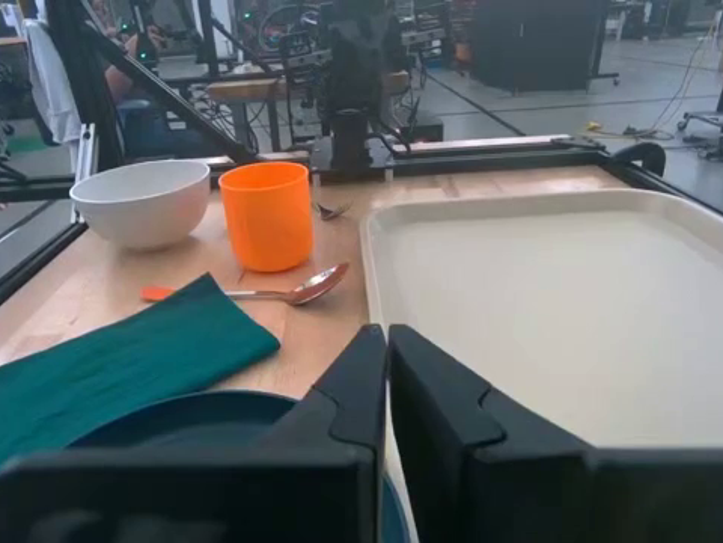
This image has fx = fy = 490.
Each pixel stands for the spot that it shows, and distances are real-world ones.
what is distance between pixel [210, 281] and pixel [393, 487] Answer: 27.3 cm.
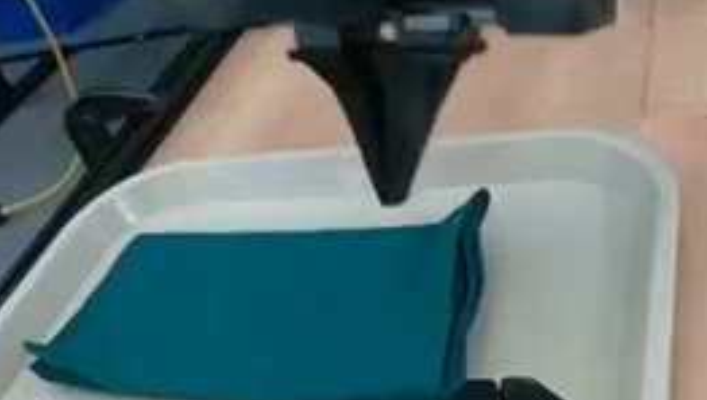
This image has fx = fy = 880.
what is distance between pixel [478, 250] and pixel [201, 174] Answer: 20.4 cm.
